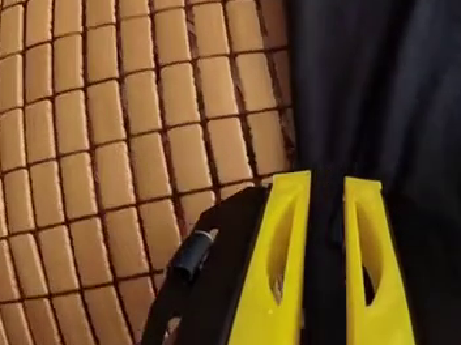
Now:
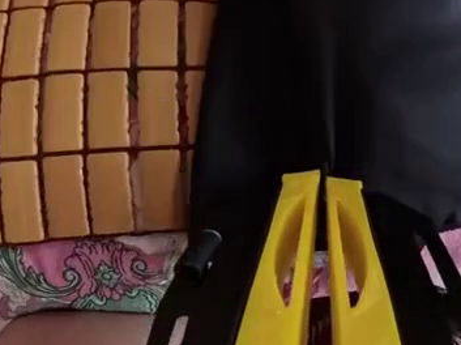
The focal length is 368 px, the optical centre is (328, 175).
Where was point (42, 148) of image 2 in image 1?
[116, 274]
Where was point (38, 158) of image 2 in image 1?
[115, 283]
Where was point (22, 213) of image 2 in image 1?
[110, 325]
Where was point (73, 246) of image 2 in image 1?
out of view
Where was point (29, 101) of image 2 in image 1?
[96, 237]
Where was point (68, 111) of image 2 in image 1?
[131, 242]
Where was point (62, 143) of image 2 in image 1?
[130, 265]
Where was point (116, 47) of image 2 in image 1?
[158, 179]
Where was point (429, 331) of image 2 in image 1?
on the gripper
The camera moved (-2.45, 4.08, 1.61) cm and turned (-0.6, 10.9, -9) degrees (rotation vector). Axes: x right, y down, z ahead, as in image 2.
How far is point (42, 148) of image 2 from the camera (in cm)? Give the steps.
Match in image 1: (116, 274)
Lens distortion: too large to triangulate
Estimated depth ≈ 12.7 cm
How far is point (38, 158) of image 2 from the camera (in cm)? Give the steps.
Match in image 1: (115, 283)
Lens distortion: too large to triangulate
Estimated depth ≈ 12.6 cm
